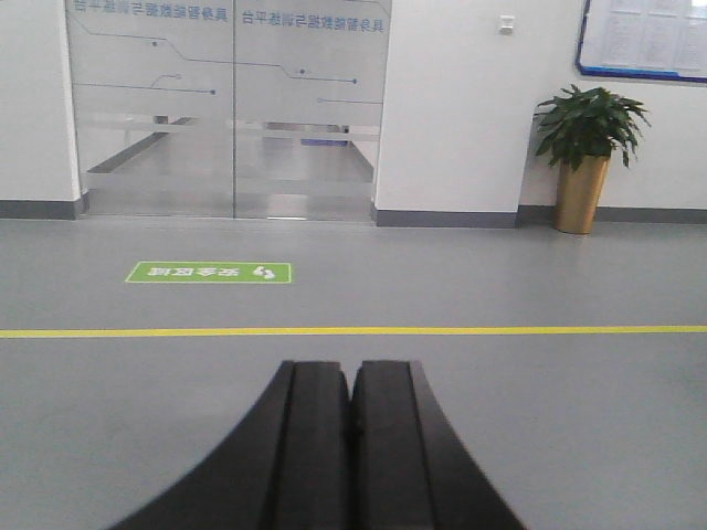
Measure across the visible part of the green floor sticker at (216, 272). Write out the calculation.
Actual size ~ 76.7 cm
Edge pixels: (130, 272), (292, 272)
Apparent size = 292 - 130 = 162 px
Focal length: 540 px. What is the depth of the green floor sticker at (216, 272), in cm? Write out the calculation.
Depth = focal length * actual size / apparent size = 540 * 76.7 / 162 = 255.7 cm
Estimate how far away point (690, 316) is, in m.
2.472
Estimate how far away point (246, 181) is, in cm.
342.6
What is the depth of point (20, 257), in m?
2.691
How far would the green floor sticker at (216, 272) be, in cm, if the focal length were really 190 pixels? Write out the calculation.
Depth = focal length * actual size / apparent size = 190 * 76.7 / 162 = 90.0 cm
